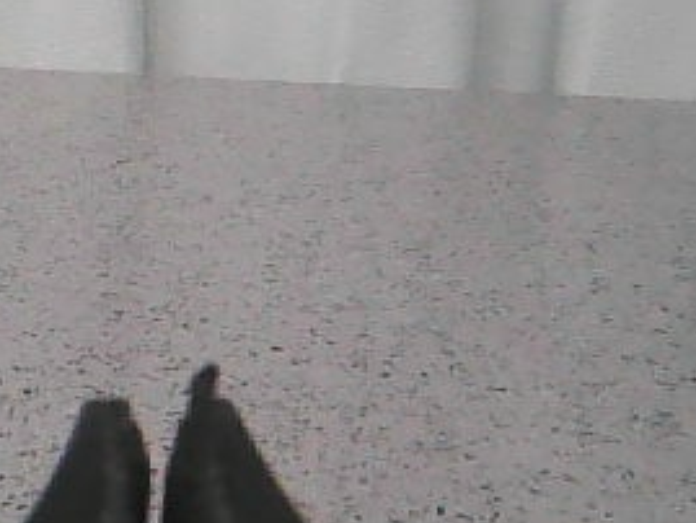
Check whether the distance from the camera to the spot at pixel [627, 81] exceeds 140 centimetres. No.
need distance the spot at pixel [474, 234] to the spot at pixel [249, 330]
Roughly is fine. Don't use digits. Eleven centimetres.
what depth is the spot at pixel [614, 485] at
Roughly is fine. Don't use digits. Thirty-two centimetres.
